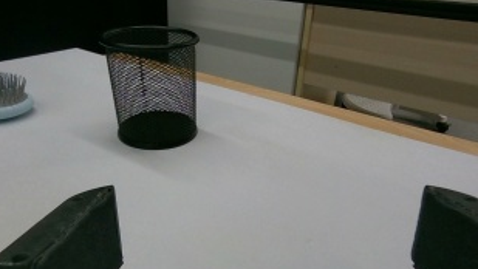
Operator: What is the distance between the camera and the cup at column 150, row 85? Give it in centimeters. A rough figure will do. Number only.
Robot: 29
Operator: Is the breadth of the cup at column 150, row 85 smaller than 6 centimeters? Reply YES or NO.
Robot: NO
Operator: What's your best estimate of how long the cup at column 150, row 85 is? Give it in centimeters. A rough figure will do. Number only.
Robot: 13
